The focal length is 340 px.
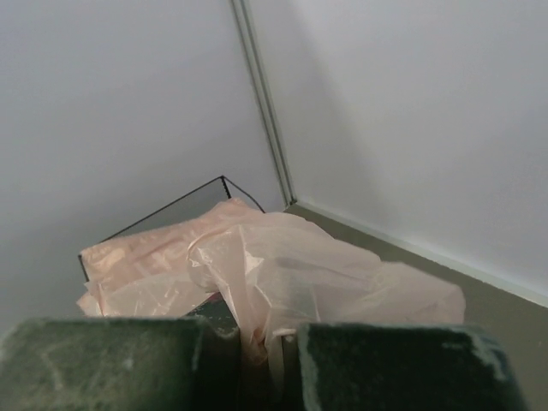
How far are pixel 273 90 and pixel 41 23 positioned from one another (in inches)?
18.73

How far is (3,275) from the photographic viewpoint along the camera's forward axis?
619 millimetres

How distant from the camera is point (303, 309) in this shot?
0.081m

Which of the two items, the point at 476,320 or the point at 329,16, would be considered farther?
the point at 329,16

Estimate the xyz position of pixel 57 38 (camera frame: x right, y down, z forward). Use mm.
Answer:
(-367, -287, 562)

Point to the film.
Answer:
(300,265)

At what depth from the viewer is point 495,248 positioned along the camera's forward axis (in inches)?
23.67

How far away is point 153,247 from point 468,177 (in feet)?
1.821

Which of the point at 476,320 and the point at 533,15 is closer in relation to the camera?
the point at 533,15

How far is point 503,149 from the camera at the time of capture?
50.5 cm

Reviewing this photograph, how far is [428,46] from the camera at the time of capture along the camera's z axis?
0.508 meters

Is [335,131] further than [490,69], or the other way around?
[335,131]

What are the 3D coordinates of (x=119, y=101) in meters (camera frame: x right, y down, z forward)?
(-0.303, -0.210, 0.653)

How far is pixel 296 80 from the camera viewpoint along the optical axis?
753 mm

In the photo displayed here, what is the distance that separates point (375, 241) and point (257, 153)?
384mm

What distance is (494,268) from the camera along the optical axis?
0.623 m

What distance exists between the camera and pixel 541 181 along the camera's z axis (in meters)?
0.489

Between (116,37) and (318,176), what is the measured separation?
539 millimetres
